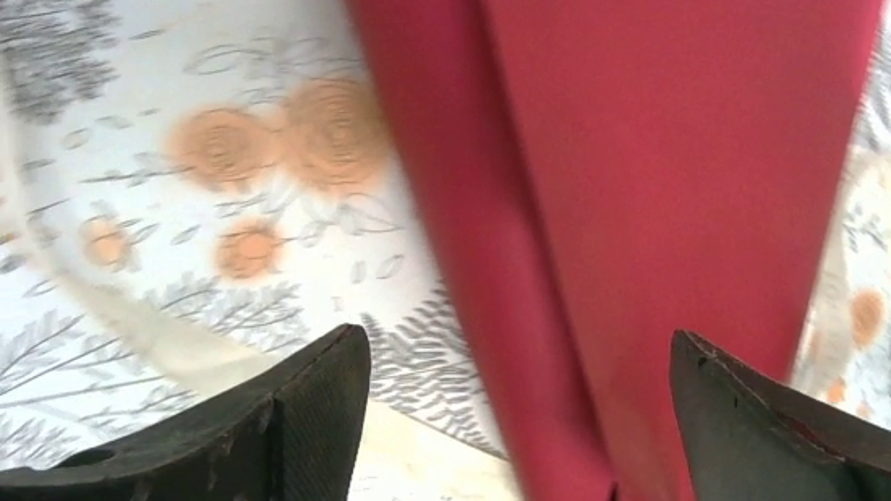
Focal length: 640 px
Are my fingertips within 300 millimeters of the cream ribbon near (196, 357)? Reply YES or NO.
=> YES.
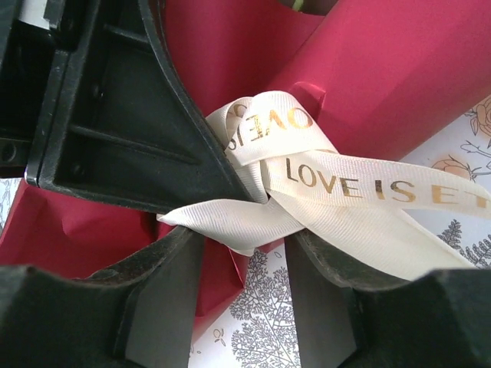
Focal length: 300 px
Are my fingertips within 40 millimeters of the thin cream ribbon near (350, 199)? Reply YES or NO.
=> NO.
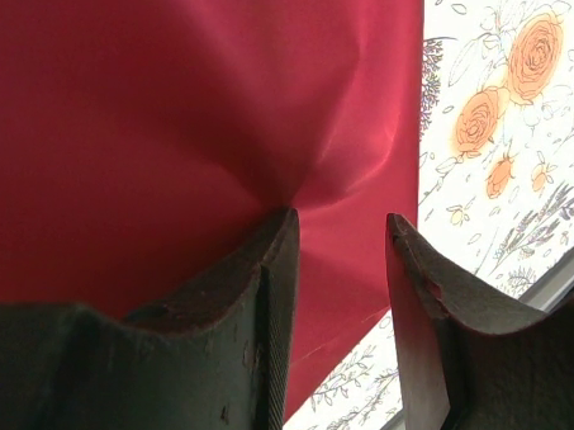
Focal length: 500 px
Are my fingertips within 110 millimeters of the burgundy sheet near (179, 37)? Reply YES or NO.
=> YES.
